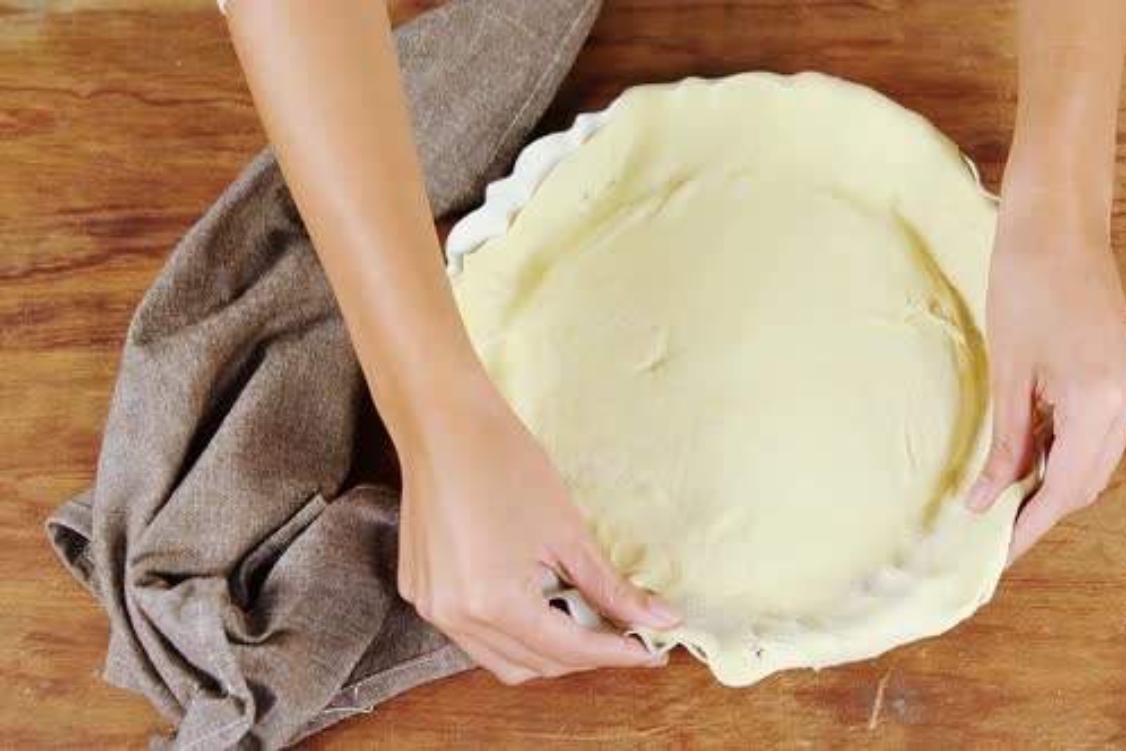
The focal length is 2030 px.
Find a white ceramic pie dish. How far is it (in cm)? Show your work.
Pixel: (500, 225)
Edge pixels: (536, 143), (654, 650)
Apparent span = √((654 − 536)² + (650 − 143)²) = 521 px
True span ≈ 25.0 cm
Depth = focal length × true span / apparent span = 2030 × 25.0 / 521 = 97.4 cm
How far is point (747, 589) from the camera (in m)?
0.911
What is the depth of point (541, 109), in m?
1.033
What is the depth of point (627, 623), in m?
0.888
